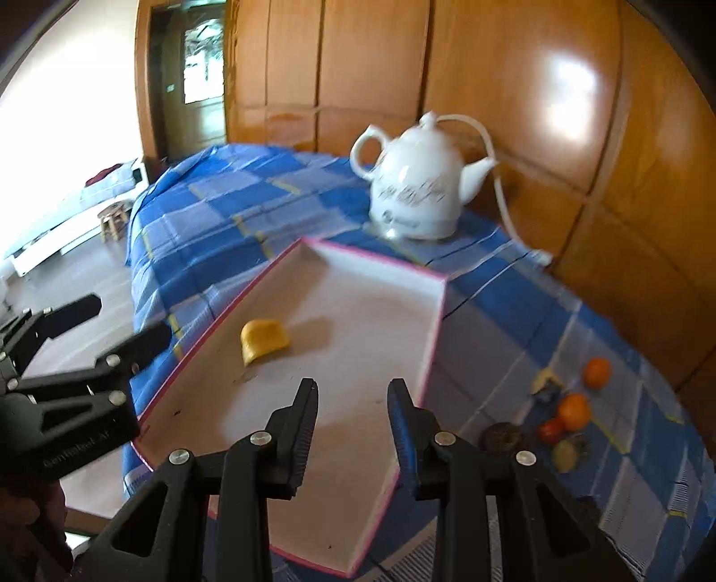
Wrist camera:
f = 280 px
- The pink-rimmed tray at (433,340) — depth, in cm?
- approx. 22.8 centimeters
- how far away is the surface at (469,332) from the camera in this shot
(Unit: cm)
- approx. 28.0 centimeters
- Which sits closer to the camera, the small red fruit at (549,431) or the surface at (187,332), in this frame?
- the small red fruit at (549,431)
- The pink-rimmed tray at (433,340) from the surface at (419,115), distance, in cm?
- approx. 50.0 centimeters
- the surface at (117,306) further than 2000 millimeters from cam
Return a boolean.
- false
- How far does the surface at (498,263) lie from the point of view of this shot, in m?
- approx. 0.382 meters
